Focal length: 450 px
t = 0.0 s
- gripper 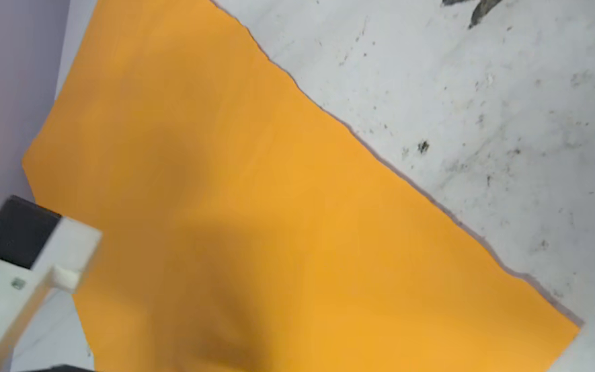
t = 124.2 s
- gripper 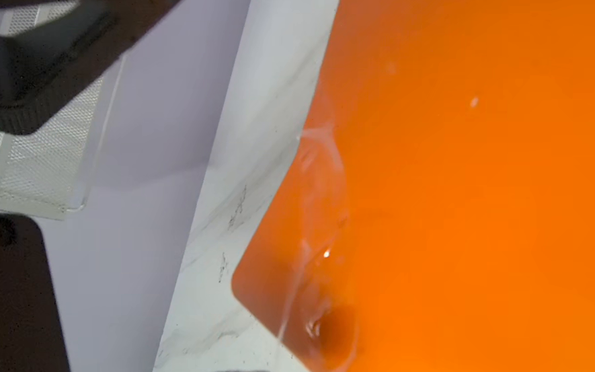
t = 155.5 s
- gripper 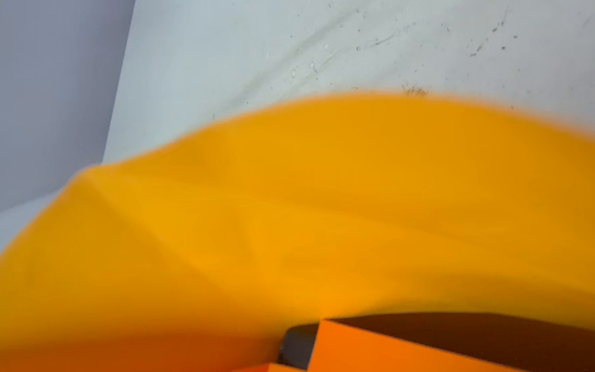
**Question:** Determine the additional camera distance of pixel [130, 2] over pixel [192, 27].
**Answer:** 140mm

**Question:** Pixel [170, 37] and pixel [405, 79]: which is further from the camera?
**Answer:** pixel [170, 37]

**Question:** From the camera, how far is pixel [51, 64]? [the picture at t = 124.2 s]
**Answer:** 119mm

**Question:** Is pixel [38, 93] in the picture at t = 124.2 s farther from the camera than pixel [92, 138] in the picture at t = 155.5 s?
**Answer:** no

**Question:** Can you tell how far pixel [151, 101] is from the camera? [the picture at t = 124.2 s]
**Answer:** 630mm

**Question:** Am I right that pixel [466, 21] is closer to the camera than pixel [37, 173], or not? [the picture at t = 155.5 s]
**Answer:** yes

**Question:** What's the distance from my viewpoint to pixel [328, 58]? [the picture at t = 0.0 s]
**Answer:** 283mm

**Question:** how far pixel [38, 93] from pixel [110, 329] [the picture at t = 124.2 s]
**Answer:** 564mm

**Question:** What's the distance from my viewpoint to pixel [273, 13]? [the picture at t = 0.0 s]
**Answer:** 331mm

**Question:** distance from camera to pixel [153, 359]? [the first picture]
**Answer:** 346mm

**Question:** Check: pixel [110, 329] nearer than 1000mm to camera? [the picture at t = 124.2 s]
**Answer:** yes

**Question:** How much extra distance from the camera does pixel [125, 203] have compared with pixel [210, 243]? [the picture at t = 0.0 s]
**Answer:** 98mm

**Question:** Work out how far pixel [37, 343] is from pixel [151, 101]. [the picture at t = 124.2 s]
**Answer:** 532mm

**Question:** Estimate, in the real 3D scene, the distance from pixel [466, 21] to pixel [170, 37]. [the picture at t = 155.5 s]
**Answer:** 337mm

